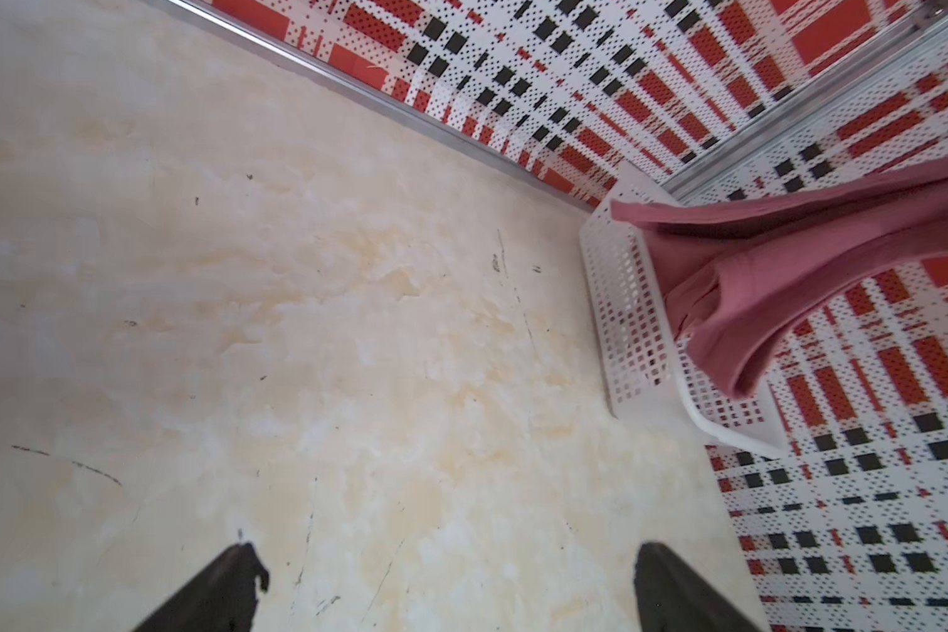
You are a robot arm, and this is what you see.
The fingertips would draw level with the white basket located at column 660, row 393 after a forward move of 11.9 inches.
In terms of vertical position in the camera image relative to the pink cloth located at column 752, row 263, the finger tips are further down.
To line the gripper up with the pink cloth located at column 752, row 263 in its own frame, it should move 11.5 inches right and 1.5 inches down.
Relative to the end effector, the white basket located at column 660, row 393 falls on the right.
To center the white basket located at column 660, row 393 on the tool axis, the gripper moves 9.0 inches right and 6.6 inches down.
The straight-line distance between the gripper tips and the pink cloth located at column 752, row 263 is 16.9 inches.
